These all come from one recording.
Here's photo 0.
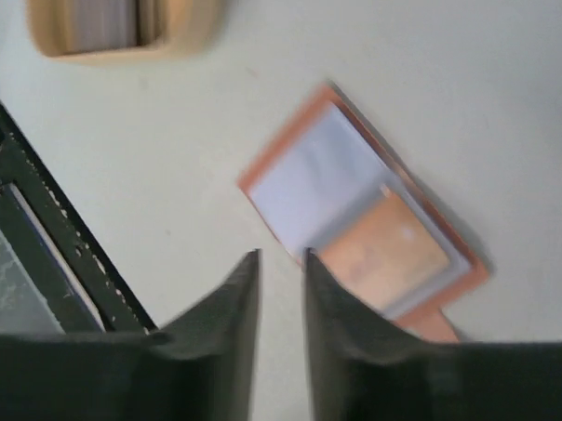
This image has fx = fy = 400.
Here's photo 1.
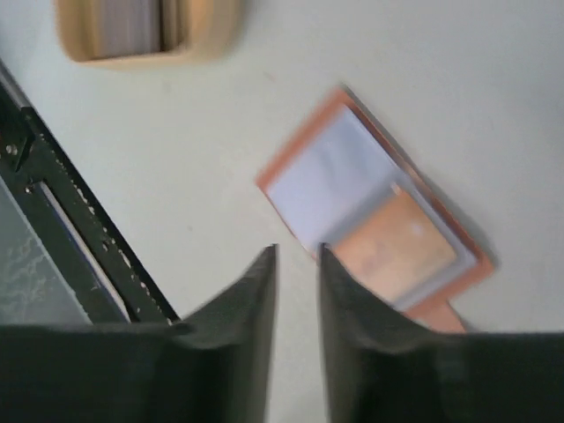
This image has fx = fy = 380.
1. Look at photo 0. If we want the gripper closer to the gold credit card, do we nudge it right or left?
right
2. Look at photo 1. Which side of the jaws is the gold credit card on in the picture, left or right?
right
